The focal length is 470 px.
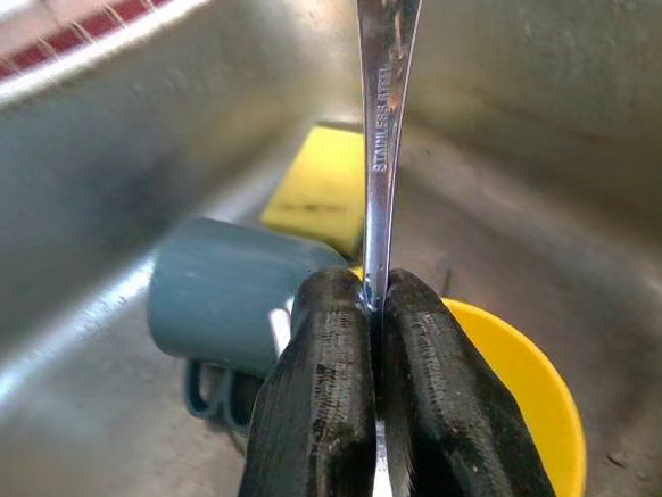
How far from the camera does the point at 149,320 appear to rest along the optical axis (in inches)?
9.22

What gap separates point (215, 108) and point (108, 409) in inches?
7.65

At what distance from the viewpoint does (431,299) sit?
80mm

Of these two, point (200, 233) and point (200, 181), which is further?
point (200, 181)

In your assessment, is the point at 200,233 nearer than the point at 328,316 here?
No

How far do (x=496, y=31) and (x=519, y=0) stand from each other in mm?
19

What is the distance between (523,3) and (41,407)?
344 mm

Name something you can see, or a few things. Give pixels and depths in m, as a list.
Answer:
- grey-blue mug (232,300): 0.221 m
- metal utensil (388,105): 0.083 m

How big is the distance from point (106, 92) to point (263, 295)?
13.9cm

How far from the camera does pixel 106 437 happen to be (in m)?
0.261

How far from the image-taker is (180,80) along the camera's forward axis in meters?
0.267

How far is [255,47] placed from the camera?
287 mm

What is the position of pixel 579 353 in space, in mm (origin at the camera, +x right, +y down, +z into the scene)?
(132, 56, 243)

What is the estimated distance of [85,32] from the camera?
0.782 ft

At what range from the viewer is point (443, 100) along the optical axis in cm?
29.6

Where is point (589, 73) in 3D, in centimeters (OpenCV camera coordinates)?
(12.3, -8.3, 21.7)

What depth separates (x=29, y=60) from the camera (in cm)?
22.8

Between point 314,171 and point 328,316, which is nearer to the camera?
point 328,316
